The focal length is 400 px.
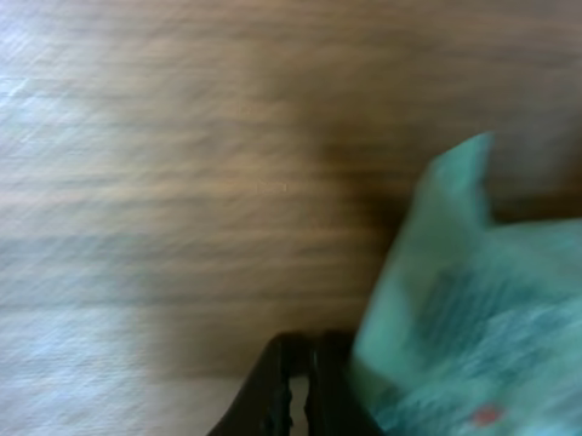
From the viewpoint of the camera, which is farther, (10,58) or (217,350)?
(217,350)

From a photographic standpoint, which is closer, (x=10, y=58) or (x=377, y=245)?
(x=10, y=58)

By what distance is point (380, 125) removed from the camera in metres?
0.088

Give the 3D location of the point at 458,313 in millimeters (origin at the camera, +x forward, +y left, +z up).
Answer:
(80, -35, -20)

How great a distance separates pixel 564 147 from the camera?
0.317 ft

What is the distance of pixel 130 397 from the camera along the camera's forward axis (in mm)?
97

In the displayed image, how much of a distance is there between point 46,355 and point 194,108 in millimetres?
66

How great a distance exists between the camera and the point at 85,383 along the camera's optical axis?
0.094 m

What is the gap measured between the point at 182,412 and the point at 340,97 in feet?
0.282

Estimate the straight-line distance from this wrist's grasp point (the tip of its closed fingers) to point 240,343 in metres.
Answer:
0.014

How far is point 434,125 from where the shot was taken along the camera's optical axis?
9.0 cm

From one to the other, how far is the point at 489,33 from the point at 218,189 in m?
0.070

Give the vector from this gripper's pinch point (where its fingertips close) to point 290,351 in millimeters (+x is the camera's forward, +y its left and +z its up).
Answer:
(5, 2, 0)

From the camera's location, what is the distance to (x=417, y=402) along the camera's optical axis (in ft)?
0.273

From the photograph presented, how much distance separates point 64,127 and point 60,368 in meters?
0.055

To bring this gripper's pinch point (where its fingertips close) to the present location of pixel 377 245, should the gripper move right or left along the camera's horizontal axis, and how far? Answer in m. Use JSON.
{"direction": "right", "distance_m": 0.020}

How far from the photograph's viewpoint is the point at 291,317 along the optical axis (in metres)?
0.097

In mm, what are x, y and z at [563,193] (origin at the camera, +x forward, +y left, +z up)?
(100, -71, 6)

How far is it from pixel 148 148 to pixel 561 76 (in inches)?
3.82

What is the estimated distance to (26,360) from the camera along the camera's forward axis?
0.090 meters

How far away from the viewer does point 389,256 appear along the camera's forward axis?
0.318 ft

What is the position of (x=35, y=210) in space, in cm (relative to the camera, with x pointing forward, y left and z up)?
(8.3, 5.3, 0.2)

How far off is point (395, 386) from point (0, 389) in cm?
9.0
